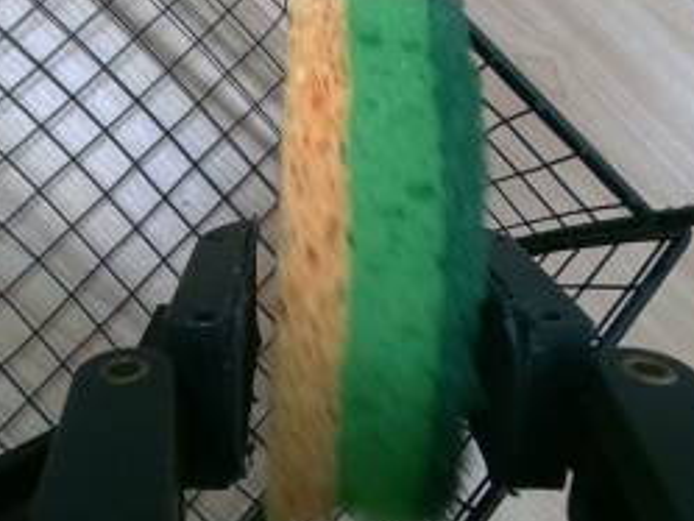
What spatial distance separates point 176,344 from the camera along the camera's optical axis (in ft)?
0.241

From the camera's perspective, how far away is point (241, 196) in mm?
177

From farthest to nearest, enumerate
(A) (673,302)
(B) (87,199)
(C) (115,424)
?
(A) (673,302) → (B) (87,199) → (C) (115,424)

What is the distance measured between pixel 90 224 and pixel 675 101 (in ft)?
0.656

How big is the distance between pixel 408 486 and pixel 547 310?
0.092ft

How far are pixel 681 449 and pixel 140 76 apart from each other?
0.162 metres

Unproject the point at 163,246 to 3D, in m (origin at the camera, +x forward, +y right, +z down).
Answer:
(0.170, -0.053, -0.004)

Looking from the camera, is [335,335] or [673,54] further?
[673,54]

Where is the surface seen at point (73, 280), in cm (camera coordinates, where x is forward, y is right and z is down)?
(16.3, -7.6, 0.5)

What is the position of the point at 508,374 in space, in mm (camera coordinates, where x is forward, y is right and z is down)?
(78, 20, 14)

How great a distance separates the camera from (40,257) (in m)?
0.160

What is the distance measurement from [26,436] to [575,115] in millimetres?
195

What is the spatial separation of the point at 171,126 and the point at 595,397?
139 mm

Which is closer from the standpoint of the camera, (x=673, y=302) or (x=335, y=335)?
(x=335, y=335)

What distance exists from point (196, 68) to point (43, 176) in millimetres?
55

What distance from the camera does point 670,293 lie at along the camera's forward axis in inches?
8.26

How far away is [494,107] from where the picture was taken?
20.1cm

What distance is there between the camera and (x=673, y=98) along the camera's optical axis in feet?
0.716

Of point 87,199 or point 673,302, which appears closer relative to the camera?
point 87,199

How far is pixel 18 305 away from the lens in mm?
158

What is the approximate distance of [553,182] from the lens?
20.3 centimetres

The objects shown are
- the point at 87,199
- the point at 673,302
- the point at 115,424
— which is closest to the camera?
the point at 115,424

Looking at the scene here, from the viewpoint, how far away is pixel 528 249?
17.2 centimetres
